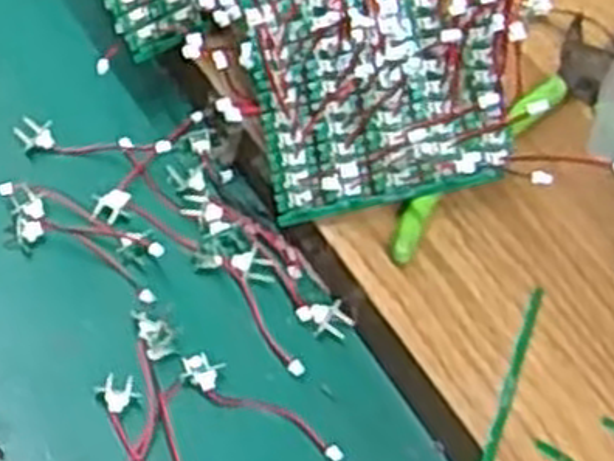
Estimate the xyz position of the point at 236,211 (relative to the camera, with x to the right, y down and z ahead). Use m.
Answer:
(-0.028, -0.007, 0.440)

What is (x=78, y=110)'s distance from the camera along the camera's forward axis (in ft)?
1.476

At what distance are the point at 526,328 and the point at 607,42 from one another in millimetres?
137

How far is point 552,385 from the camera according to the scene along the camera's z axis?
0.397 meters

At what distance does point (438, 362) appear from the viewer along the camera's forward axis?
396 mm

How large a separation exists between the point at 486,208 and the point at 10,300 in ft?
0.591

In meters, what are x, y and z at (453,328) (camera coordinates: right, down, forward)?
(0.050, 0.034, 0.404)

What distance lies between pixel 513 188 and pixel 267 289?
0.100 m

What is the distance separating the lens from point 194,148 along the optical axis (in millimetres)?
453

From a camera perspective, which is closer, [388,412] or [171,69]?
[388,412]

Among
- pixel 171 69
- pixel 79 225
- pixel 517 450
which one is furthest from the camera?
pixel 171 69

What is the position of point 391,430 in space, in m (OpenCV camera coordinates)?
(0.029, 0.070, 0.404)

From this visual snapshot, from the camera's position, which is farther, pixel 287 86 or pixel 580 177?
pixel 580 177

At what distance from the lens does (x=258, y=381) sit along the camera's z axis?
404 millimetres

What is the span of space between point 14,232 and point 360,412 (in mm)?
145

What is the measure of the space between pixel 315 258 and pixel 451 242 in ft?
0.165

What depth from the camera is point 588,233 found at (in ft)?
1.422

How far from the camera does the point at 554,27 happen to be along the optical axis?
486mm

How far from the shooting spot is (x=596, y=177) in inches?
17.56

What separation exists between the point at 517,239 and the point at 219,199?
0.366ft

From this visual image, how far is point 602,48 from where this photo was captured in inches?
18.64

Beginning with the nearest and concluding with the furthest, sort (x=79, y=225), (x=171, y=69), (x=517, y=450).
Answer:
(x=517, y=450) < (x=79, y=225) < (x=171, y=69)
